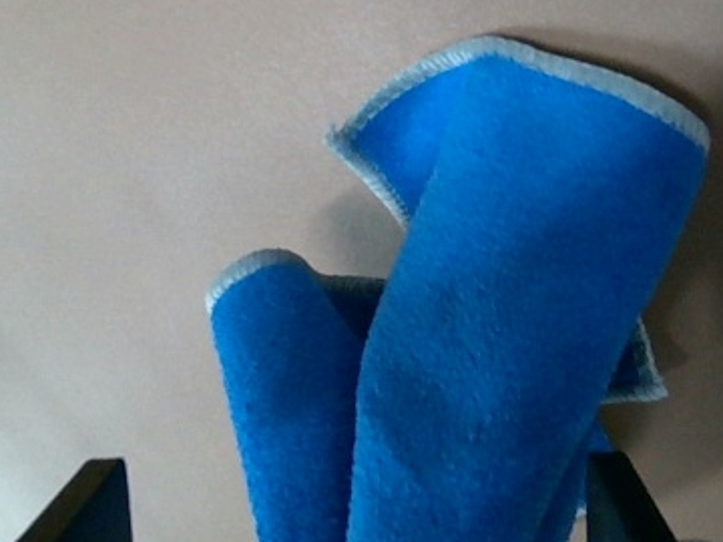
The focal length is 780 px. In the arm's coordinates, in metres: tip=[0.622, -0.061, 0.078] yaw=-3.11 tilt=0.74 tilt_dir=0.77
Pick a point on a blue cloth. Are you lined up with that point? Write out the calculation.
Blue cloth: at (414, 408)
Spot straight below the gripper: (361, 464)
Gap right in the picture: about 0.007 m
Gap up in the picture: about 0.014 m
Picture right, in the arm's axes = (cos(yaw), sin(yaw)) = (cos(-3.11), sin(-3.11)) = (-1.000, -0.032)
Picture up, in the arm's axes = (-sin(yaw), cos(yaw)) = (0.032, -1.000)
Move = gap right * picture right + gap up * picture up = 0.007 * (-1.000, -0.032) + 0.014 * (0.032, -1.000) = (-0.007, -0.014) m
Goal = tip + move = (0.622, -0.061) + (-0.007, -0.014) = (0.615, -0.075) m
Distance to move = sqrt((-0.007)^2 + (-0.014)^2) = 0.016 m
Lined up (within 0.02 m)? 0.016 < 0.02, so yes
